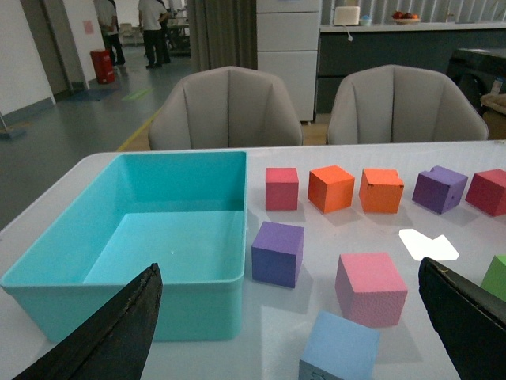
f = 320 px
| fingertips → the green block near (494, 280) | 411 millimetres |
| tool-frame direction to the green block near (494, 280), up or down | down |
